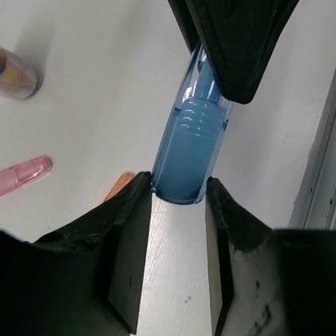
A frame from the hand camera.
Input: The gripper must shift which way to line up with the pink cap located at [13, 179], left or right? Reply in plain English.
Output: To bring the tool in line with the pink cap located at [13, 179], nudge it left.
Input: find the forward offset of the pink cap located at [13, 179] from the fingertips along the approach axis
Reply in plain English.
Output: The forward offset of the pink cap located at [13, 179] from the gripper's fingertips along the approach axis is 11.4 centimeters.
